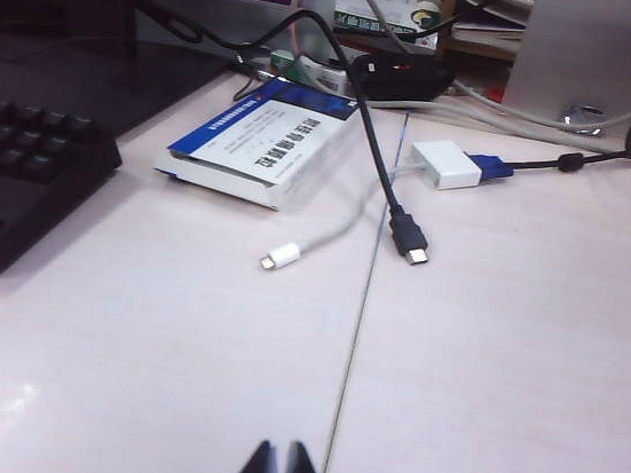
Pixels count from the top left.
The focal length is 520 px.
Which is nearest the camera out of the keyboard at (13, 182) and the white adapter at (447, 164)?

The keyboard.

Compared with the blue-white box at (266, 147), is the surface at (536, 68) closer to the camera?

No.

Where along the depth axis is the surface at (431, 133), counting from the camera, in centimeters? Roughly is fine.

About 52cm.

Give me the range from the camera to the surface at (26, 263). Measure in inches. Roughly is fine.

About 12in.

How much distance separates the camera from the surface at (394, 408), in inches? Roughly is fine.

About 10in.

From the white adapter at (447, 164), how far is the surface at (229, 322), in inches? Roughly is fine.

About 10in.

